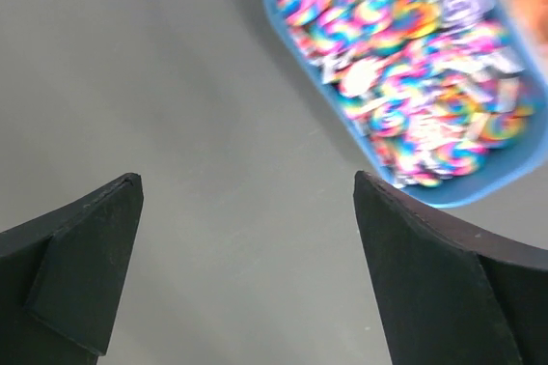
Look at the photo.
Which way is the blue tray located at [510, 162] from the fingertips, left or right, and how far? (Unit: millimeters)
right: 161 mm
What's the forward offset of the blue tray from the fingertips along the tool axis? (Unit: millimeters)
~53 mm
